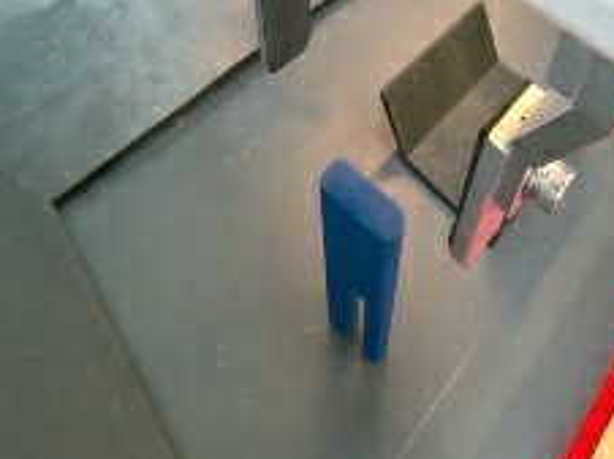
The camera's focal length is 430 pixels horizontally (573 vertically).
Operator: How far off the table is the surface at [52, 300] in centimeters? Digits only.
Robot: 2.9
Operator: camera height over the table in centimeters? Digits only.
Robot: 24.2
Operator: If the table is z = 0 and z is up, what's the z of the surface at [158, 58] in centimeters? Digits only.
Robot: 3.2
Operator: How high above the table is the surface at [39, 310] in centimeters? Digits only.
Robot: 3.6
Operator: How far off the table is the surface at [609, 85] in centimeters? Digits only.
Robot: 18.7
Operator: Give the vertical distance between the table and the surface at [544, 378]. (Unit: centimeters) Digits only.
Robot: 0.0
